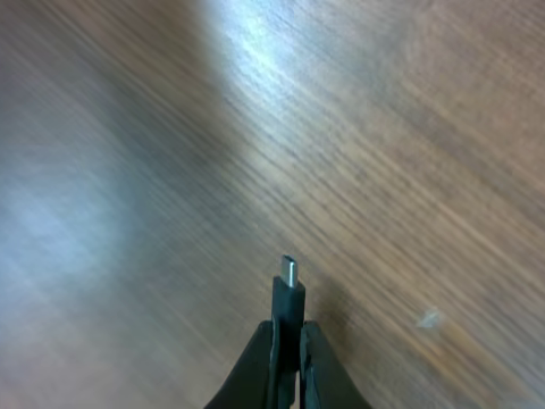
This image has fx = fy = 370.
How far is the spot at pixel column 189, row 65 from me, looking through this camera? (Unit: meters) Maybe 0.132 m.
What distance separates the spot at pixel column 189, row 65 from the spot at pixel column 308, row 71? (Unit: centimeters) About 4.3 cm, straight-line.
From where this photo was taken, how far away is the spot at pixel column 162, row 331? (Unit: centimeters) The spot at pixel column 162, row 331 sits about 13.1 cm away.
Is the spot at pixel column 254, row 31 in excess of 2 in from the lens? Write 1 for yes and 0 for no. 1
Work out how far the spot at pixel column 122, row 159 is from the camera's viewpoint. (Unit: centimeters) Close to 13.8 cm.
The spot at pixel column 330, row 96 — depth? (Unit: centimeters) About 11.9 cm from the camera.
